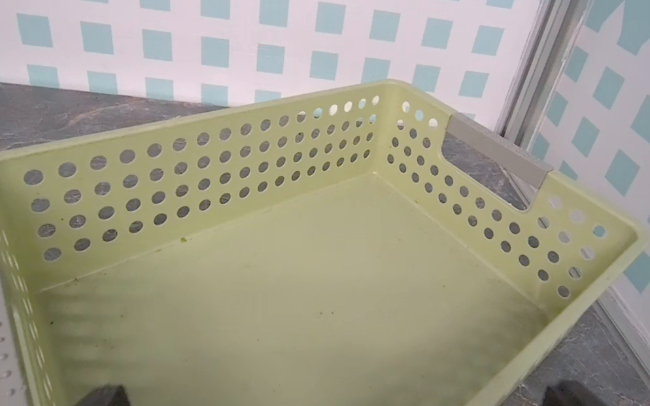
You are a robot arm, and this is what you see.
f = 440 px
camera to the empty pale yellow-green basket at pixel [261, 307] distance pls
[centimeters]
26.9
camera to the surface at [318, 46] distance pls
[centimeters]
48.0
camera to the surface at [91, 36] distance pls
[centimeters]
45.9
